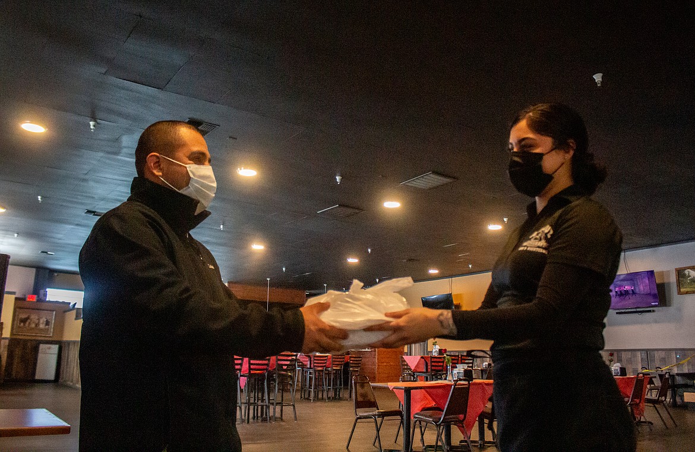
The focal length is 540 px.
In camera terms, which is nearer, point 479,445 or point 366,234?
point 479,445

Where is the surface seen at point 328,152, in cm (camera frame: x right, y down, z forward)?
(-20, -79, 583)

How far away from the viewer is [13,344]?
1414 centimetres

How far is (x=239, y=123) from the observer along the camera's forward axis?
16.8 feet

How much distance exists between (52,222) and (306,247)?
464cm

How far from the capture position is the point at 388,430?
6891 mm

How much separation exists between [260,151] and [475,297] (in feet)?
32.0

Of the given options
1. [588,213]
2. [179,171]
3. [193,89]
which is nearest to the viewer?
[588,213]

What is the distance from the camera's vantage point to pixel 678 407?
10.1 meters

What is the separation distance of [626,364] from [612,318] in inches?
38.1

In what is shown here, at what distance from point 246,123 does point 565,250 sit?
14.2 ft

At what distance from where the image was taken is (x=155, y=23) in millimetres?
3596

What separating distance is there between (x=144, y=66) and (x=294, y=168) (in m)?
2.45

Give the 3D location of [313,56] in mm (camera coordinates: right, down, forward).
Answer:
(-247, -1249, 3977)

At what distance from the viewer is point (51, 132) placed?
216 inches

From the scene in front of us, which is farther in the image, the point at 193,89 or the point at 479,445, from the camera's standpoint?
the point at 479,445

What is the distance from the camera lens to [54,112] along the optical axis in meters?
5.00

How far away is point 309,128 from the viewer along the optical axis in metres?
5.22

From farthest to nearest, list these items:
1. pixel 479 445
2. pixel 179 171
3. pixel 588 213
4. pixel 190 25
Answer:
1. pixel 479 445
2. pixel 190 25
3. pixel 179 171
4. pixel 588 213

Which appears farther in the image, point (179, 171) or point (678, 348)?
point (678, 348)

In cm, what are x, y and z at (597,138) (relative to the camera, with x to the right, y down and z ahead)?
(247, -86, 535)

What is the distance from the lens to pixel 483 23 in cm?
358

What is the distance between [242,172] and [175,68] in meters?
2.40
